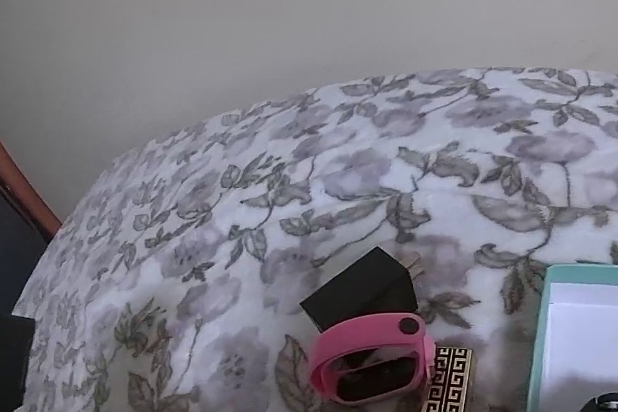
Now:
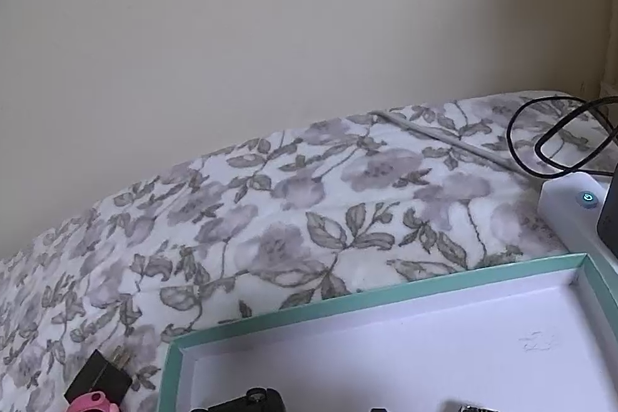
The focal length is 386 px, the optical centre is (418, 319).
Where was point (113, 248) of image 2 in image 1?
[354, 135]
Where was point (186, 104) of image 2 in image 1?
[467, 5]
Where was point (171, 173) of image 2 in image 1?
[434, 75]
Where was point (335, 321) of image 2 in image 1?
out of view
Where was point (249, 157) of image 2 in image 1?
[551, 84]
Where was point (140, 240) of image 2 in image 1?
[403, 133]
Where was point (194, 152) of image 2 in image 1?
[464, 63]
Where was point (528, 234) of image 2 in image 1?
out of view
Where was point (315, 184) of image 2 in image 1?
out of view
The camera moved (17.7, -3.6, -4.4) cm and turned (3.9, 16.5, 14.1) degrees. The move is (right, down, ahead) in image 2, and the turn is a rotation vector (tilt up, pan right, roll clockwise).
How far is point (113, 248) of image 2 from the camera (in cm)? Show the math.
In image 1: (354, 135)
Lens distortion: too large to triangulate
Depth ≈ 35.2 cm
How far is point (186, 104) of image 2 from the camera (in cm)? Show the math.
In image 1: (467, 5)
Lens distortion: too large to triangulate
Depth ≈ 37.2 cm
